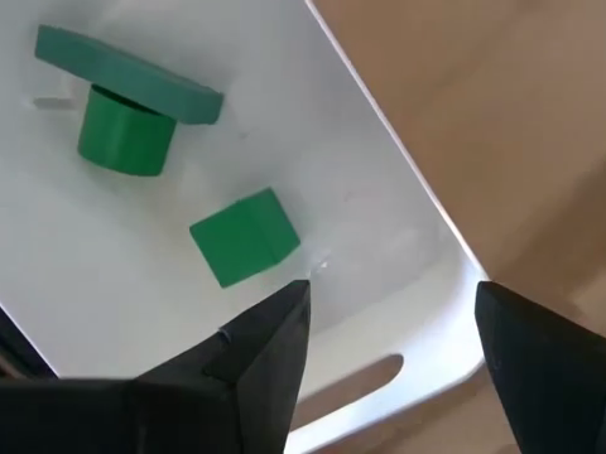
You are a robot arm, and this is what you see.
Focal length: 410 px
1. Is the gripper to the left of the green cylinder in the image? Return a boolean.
False
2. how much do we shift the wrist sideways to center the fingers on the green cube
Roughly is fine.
It comes to 6 centimetres left.
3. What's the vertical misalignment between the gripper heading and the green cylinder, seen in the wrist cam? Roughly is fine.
A correction of 3 centimetres up.
